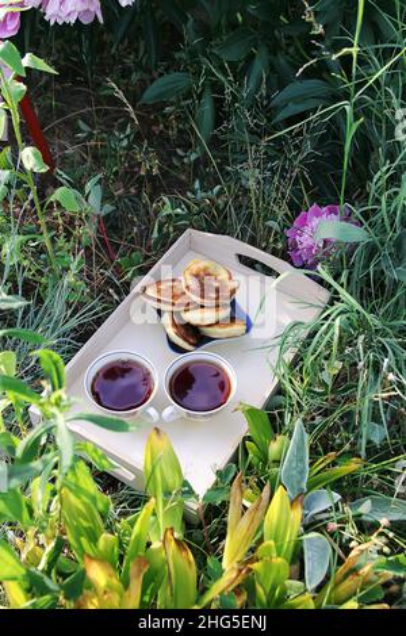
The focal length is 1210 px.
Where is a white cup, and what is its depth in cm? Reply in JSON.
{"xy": [123, 357], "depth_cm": 150.2}
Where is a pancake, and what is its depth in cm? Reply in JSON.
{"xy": [209, 283], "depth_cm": 154.7}
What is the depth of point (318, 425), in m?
1.467
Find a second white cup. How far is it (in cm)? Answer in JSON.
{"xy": [187, 366], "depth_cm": 150.4}
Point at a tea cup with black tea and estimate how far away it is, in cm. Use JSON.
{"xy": [122, 384], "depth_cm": 148.6}
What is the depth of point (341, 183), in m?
1.686
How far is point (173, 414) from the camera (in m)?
1.471
